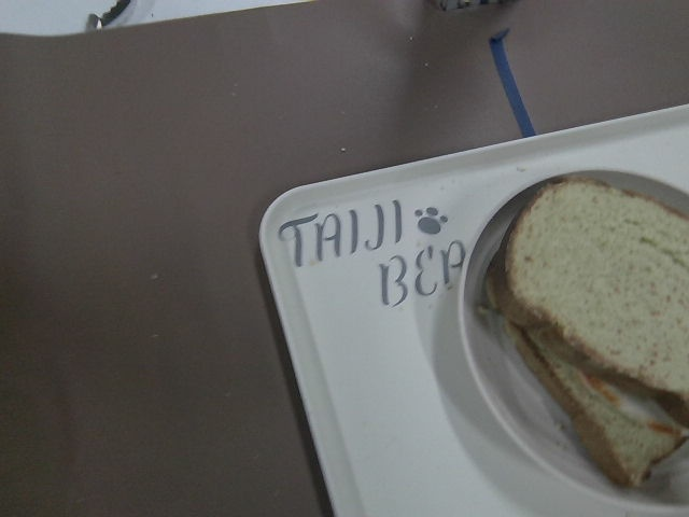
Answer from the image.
The sandwich at (592, 292) is how far from the camera (inches)? Leave out the unit.
=> 10.6
What's the distance from my viewpoint to the spot at pixel (434, 158) (inches)? Leave out the unit.
=> 12.5
What's the camera's distance to the spot at pixel (397, 391) (inches)? Leave out the unit.
=> 10.8
Estimate the camera's range to the spot at pixel (675, 443). Report lengths in inches. Leave out the unit.
=> 10.3
Measure how far the spot at pixel (675, 443) and the sandwich at (592, 292) are from each other. Report lengths in inches. Leave out the unit.
=> 3.5
Say the depth of the spot at pixel (25, 324). Report lengths in inches. Leave out the unit.
=> 10.9
Say the depth of the spot at pixel (433, 275). Report lengths in inches. Leave out the unit.
=> 11.7
Along the viewing direction, how far away is the spot at pixel (157, 226) (inches)? Leave out the unit.
=> 11.7
